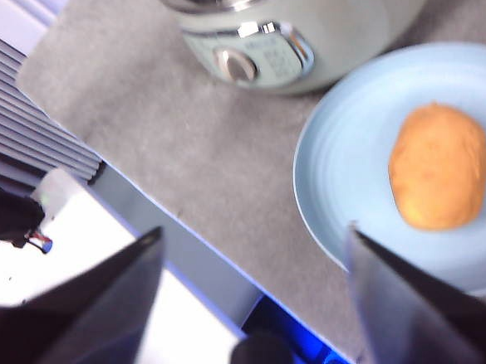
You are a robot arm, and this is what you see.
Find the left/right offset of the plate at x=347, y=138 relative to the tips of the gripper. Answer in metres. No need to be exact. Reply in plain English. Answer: Laterally, the plate lies away from the gripper tips by 0.08 meters right.
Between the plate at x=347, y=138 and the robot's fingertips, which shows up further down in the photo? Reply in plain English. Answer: The robot's fingertips are further down in the photo.
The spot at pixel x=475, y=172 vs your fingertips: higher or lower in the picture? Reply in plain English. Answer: In the picture, the spot at pixel x=475, y=172 appears higher than the fingertips.
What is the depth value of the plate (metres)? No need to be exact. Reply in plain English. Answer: Along the camera's viewing axis, the plate is 0.33 meters out.
